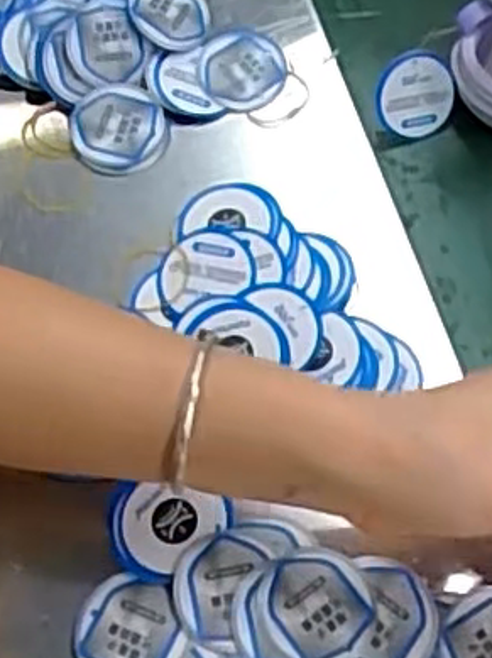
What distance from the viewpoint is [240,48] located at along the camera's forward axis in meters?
0.558

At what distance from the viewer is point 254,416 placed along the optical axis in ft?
1.236

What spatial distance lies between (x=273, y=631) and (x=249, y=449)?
95 millimetres

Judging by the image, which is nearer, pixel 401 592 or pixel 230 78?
pixel 401 592

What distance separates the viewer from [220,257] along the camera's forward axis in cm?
50.7

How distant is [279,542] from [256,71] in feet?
0.826

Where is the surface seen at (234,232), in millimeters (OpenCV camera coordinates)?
(-6, -48, 511)

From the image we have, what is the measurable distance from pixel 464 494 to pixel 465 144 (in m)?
0.278

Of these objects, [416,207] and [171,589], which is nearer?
[171,589]

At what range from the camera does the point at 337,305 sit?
49.9cm

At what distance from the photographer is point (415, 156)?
1.864ft

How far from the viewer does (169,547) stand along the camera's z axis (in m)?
0.450

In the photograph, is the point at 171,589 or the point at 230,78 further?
the point at 230,78

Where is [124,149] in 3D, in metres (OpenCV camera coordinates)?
(-0.063, -0.094, 0.536)

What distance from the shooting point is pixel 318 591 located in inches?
17.36

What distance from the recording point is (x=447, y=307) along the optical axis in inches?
21.04

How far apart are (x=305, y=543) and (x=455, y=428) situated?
12.0cm

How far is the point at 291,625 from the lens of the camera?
433 millimetres

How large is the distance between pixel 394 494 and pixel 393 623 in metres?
0.102

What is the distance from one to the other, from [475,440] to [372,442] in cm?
3.5

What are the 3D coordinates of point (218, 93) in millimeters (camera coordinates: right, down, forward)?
(-15, -127, 550)
